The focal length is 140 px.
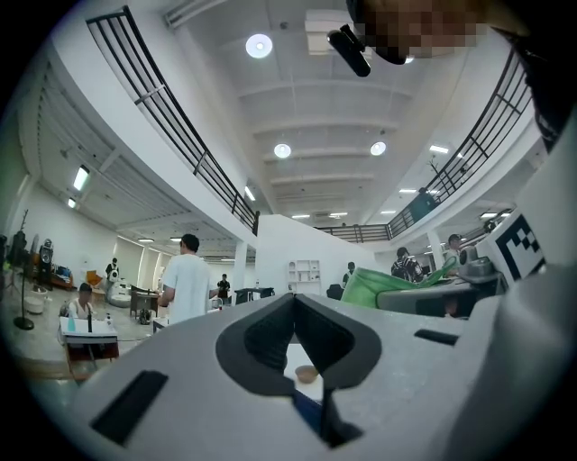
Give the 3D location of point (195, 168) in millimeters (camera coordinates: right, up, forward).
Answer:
(-1715, 1072, 2047)

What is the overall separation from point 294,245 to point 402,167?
17.431 feet

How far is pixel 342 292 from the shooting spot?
11.449ft

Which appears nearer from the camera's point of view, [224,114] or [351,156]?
[224,114]

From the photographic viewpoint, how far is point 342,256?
4.119 meters

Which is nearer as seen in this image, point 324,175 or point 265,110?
point 265,110

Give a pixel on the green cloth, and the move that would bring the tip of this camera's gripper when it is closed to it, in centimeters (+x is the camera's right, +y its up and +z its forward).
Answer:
(384,283), offset (10.4, -1.3, 2.8)

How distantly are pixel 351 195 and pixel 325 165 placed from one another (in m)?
2.841

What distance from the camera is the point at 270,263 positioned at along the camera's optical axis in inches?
163.75

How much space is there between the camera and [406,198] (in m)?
6.547

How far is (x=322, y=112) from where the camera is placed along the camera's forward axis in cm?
337.6

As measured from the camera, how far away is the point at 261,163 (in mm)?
5195

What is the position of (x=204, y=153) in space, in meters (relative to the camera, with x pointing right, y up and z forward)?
(-1.694, 1.471, 2.217)

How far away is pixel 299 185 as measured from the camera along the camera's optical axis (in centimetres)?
673.1

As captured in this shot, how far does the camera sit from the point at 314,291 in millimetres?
3660

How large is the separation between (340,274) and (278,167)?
490.7 cm

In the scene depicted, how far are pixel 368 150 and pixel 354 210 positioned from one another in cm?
477.5
